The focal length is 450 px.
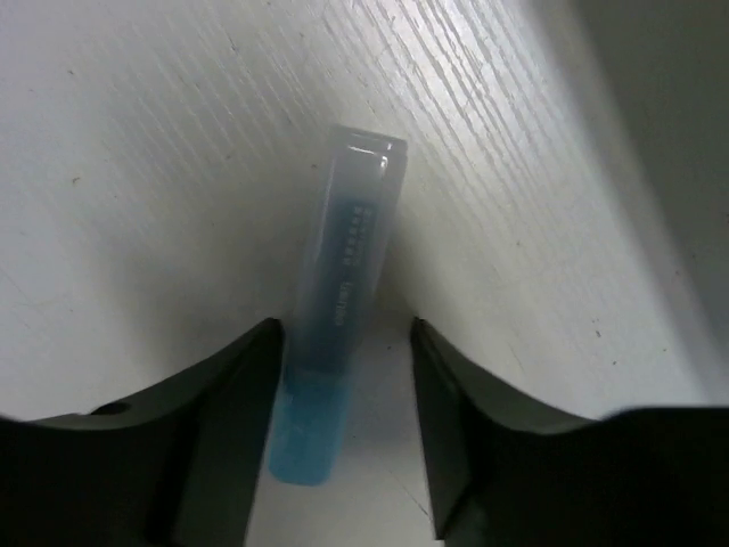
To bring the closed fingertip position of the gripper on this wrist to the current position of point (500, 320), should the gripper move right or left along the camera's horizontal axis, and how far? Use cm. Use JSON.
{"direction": "right", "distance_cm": 5.1}

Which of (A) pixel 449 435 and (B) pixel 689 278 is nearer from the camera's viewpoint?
(A) pixel 449 435

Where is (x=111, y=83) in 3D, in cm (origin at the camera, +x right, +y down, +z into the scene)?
(-7.0, -5.4, 12.1)

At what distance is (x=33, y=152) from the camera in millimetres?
127

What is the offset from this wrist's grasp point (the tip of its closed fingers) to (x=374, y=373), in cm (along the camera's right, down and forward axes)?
(1.0, 1.5, 0.4)

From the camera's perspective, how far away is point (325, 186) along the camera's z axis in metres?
0.131

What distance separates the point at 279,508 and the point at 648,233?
16.5 centimetres

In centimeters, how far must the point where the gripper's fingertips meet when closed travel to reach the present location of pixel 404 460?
5.8

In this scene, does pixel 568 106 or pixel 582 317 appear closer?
pixel 568 106

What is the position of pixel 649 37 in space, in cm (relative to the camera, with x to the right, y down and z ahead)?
(7.7, -6.5, 11.8)

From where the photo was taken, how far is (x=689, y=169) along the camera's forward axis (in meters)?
0.130

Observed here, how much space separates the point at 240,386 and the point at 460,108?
0.093 meters

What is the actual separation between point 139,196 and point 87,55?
3.9 cm

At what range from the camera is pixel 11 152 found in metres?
0.127

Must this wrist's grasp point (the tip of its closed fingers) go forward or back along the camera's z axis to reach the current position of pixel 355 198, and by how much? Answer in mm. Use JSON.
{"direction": "back", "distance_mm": 18}

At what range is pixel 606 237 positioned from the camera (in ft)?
0.451

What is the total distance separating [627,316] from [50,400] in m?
0.201

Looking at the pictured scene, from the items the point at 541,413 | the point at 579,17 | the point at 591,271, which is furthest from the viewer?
the point at 591,271

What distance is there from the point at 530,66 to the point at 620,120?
31 millimetres

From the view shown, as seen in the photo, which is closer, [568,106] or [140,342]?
[568,106]

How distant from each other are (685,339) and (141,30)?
19.2 centimetres

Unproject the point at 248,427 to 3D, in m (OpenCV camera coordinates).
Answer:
(-0.028, 0.035, 0.107)

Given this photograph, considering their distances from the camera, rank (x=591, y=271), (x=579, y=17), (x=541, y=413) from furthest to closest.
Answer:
(x=591, y=271)
(x=579, y=17)
(x=541, y=413)

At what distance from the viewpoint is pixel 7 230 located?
0.443 feet

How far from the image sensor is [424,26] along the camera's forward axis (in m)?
0.117

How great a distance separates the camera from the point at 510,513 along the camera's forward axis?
5.8 centimetres

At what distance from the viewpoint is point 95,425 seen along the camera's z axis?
2.36 inches
